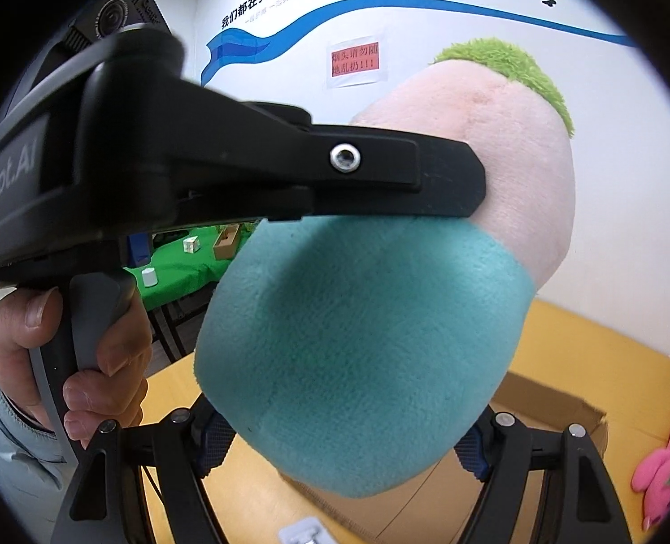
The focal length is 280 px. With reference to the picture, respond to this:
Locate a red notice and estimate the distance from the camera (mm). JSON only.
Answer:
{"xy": [354, 62], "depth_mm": 868}

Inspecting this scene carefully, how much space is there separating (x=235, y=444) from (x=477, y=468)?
0.421 metres

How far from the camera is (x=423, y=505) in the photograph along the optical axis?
25.8cm

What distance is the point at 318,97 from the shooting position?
3.441ft

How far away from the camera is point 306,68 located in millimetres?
1019

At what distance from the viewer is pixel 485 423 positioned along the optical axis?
75 mm

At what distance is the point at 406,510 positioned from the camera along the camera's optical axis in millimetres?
254

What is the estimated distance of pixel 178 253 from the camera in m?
1.050

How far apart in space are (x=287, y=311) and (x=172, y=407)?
0.519 meters

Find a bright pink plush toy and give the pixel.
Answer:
(667,463)

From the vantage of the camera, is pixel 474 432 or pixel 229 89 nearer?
pixel 474 432

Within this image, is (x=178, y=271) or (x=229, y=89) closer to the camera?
(x=178, y=271)

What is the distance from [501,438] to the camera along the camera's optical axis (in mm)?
67

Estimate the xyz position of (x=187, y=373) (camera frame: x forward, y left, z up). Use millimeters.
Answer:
(491, 311, -210)

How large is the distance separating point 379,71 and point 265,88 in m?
0.707

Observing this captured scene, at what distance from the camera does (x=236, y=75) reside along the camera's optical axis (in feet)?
4.375

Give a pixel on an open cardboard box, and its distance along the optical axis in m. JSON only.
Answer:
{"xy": [555, 404], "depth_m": 0.336}

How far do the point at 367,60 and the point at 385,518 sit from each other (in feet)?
4.234

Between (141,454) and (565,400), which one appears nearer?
(141,454)

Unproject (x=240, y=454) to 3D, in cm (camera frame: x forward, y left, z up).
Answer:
(34.5, 15.2, -28.4)
